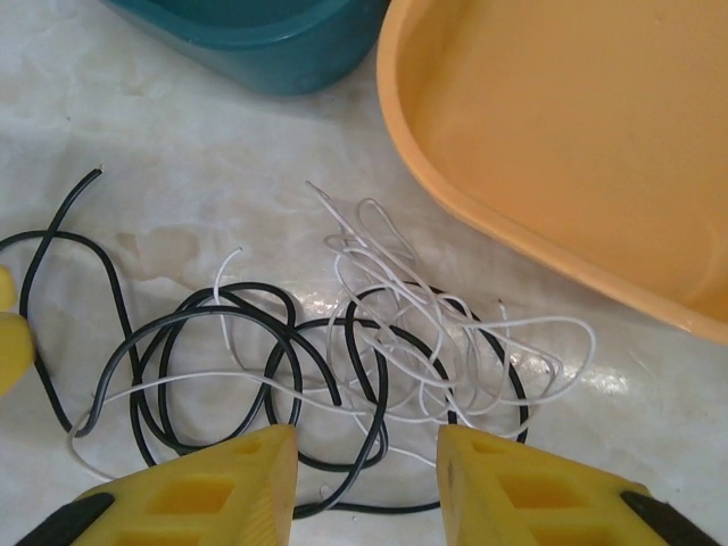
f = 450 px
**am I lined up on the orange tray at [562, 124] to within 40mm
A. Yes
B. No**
B.

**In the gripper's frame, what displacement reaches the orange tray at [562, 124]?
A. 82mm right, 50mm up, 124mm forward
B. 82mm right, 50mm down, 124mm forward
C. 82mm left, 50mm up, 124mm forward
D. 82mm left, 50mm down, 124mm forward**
A.

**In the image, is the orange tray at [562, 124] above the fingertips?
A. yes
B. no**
A.

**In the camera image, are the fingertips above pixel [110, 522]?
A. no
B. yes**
B.

